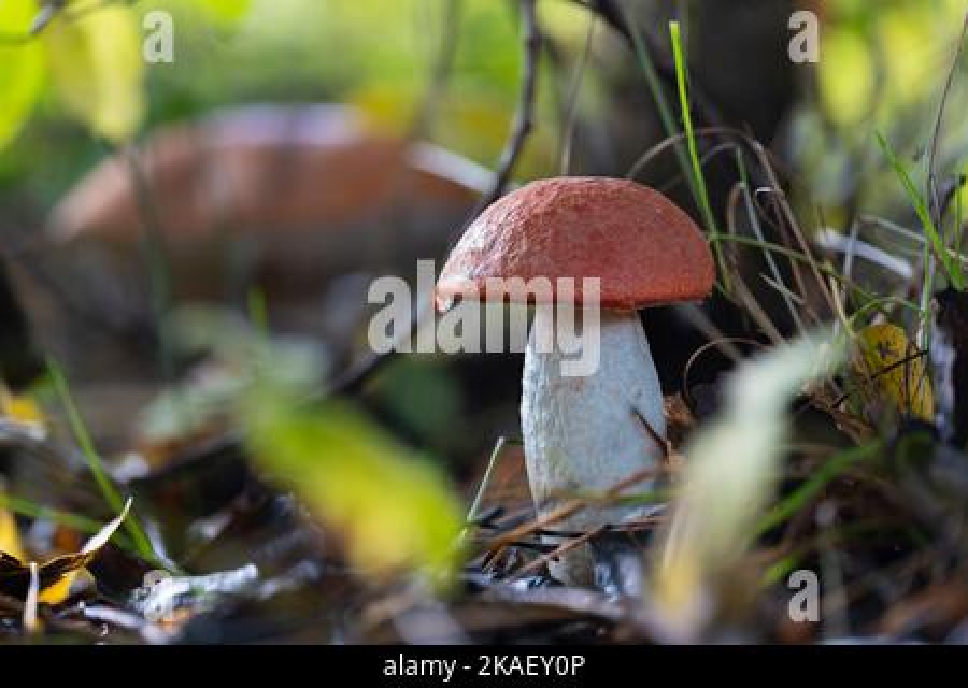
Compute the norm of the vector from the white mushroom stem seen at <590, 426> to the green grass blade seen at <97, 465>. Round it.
12 cm.
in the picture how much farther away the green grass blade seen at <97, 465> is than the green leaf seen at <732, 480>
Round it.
13 cm.
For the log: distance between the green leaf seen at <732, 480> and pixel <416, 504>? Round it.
6 cm.
